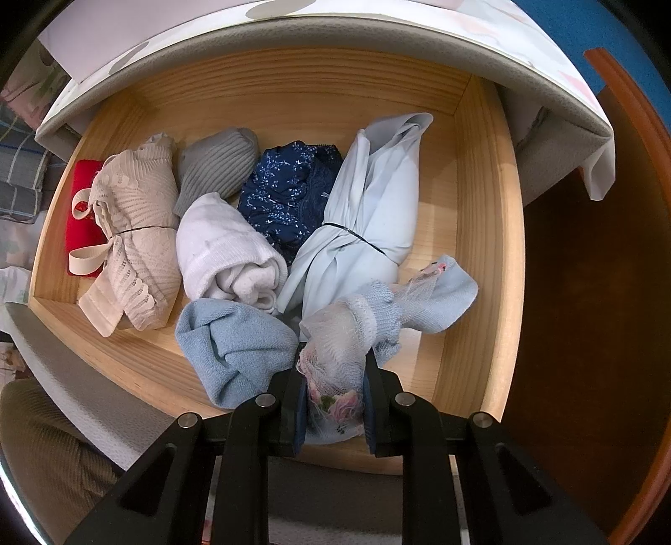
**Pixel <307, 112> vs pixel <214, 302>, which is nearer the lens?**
pixel <214, 302>

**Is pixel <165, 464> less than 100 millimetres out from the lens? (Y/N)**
Y

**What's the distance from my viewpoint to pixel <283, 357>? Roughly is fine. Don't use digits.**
one hundred two millimetres

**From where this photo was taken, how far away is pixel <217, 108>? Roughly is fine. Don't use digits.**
two hundred millimetres

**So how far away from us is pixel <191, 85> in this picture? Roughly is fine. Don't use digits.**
one hundred ninety-four millimetres

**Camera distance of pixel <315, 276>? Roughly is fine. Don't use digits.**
one hundred twenty-three millimetres

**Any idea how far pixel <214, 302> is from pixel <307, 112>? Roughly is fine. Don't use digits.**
one hundred eighty-two millimetres

